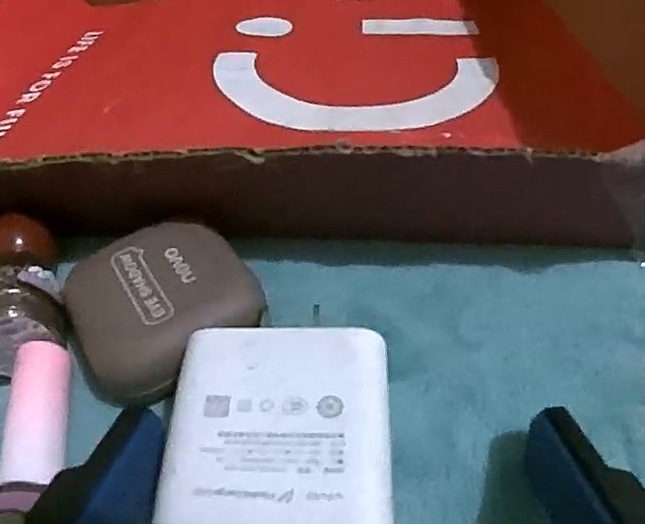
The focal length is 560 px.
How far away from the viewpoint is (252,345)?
117 mm

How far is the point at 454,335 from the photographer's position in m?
0.14

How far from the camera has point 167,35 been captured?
0.986ft

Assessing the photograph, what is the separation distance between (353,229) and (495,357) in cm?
5.6

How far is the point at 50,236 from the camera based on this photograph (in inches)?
6.38

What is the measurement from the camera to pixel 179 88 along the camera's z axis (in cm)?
24.5

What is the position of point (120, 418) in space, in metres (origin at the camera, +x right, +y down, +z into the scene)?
(-0.041, 0.031, 0.103)

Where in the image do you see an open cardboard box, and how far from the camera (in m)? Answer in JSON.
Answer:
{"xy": [254, 199], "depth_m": 0.152}

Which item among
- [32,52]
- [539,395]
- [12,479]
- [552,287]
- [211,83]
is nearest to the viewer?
[12,479]

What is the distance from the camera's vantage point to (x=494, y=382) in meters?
0.13

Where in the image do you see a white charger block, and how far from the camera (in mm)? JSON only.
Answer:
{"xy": [281, 463], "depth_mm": 97}

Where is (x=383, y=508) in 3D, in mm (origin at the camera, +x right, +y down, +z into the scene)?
(11, 44, 91)

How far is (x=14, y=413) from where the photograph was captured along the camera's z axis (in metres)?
0.12

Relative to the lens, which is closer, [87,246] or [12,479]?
[12,479]

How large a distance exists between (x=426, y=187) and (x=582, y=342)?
2.41 inches

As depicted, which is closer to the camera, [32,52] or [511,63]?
[511,63]

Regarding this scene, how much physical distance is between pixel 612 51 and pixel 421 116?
0.08 m

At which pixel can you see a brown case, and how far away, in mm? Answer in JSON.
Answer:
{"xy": [164, 305], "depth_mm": 134}

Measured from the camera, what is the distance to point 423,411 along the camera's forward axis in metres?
0.13

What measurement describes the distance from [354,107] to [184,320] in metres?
0.13
